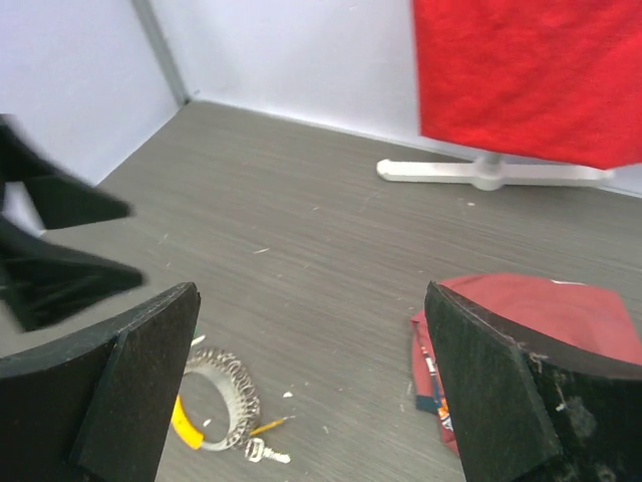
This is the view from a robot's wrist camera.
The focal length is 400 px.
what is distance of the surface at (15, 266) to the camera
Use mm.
About 245 millimeters.
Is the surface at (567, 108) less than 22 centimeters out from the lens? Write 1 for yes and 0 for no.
0
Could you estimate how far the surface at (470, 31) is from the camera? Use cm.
43.0 centimeters from the camera.
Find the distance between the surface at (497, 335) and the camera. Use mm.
I'd say 92 millimeters.
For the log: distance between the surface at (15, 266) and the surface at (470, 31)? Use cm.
Somewhere around 47.5 centimeters.
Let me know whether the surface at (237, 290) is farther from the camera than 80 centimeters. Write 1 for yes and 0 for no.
0
